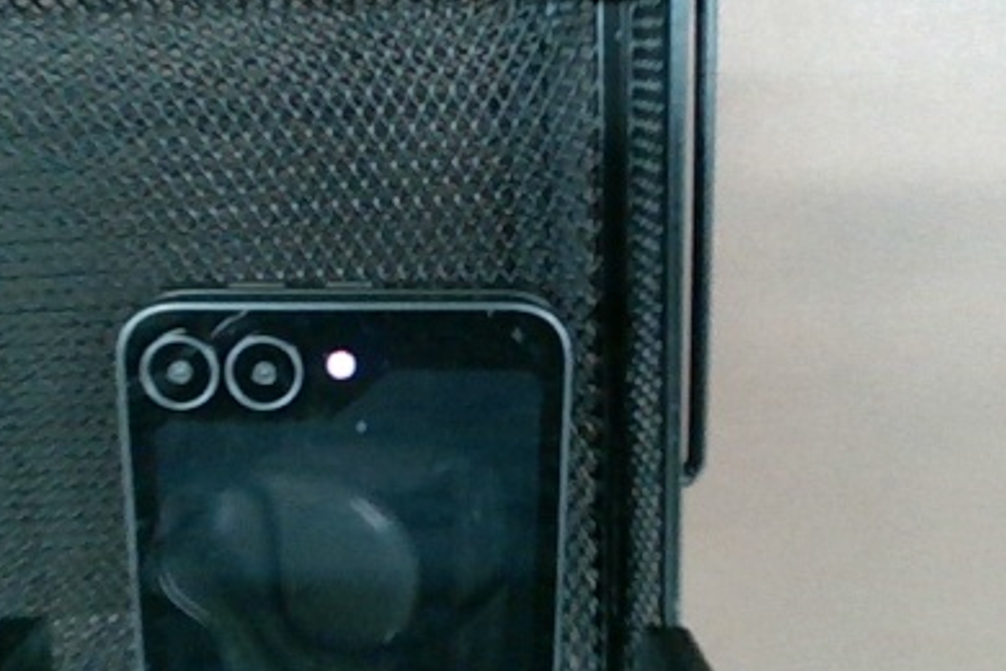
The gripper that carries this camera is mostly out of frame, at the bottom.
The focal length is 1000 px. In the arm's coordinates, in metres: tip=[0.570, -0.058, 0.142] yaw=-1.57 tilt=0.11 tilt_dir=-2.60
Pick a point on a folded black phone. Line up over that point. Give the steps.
Folded black phone: pixel (344, 527)
Going straight down, the gripper lands at: (356, 636)
Error right in the picture ≈ -0.001 m
Error up in the picture ≈ 0.020 m
Picture right, in the arm's axes = (cos(yaw), sin(yaw)) = (cos(-1.57), sin(-1.57)) = (0.001, -1.000)
Picture up, in the arm's axes = (-sin(yaw), cos(yaw)) = (1.000, 0.001)
Move = error right · picture right + error up · picture up = -0.001 · (0.001, -1.000) + 0.020 · (1.000, 0.001) = (0.020, 0.001) m
Target = tip + move = (0.570, -0.058) + (0.020, 0.001) = (0.590, -0.057) m
Length of the move = √(0.020² + 0.001²) = 0.02002 m
Lined up to begin with (within 0.02 m)? 0.02002 ≥ 0.02, so no
